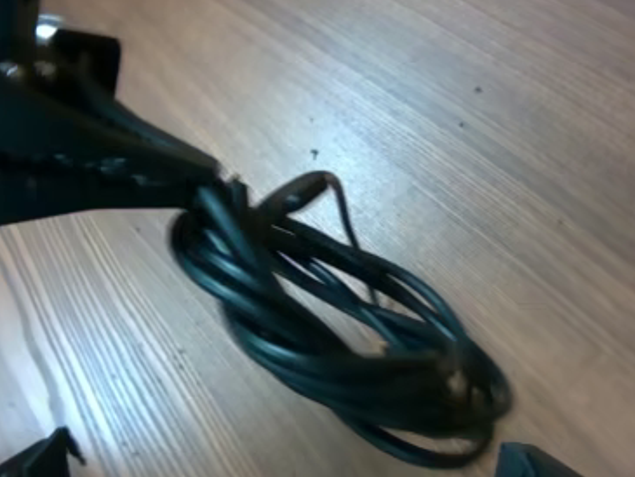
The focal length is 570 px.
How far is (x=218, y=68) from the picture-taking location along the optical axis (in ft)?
1.723

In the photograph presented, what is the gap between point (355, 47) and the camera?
1.574ft

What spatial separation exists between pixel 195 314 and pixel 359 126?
200mm

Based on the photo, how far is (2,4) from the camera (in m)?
0.171

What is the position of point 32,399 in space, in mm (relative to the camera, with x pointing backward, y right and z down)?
(-484, -255, 144)

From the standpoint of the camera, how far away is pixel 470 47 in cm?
44.4

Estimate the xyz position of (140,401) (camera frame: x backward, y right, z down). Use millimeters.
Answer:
(-447, -144, 133)

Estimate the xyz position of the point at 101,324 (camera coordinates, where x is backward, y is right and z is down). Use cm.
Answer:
(-48.3, -18.9, 7.6)

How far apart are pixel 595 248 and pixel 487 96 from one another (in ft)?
0.444

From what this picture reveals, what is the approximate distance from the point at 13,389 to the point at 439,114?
440 millimetres

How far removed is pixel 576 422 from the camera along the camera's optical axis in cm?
34.3

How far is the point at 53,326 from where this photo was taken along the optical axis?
1.641 feet

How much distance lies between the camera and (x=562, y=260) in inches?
14.73

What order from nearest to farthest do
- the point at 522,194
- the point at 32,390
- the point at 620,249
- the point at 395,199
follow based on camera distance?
the point at 620,249 → the point at 522,194 → the point at 395,199 → the point at 32,390

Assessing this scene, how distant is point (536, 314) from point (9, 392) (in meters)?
0.451

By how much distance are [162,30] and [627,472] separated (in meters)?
0.536

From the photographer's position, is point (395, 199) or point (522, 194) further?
point (395, 199)

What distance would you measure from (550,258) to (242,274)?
11.20 inches

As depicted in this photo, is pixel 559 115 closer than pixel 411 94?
Yes

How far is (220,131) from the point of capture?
1.646 feet

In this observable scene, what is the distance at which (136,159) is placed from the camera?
160mm

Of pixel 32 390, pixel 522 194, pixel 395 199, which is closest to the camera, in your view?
pixel 522 194

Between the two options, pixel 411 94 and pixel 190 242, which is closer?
pixel 190 242
